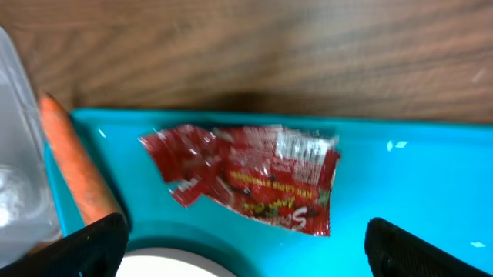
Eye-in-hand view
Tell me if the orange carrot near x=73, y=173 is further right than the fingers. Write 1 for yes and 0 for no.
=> 0
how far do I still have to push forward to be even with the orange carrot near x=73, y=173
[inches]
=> Still 3.2 in.
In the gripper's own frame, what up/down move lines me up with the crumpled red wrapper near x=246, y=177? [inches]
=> You'd move 1.0 in down.
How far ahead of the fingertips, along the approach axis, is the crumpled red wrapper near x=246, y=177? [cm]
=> I'd say 7.2 cm.
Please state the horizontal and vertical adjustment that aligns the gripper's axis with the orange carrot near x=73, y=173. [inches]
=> Move the gripper 5.0 in left and 1.2 in down.
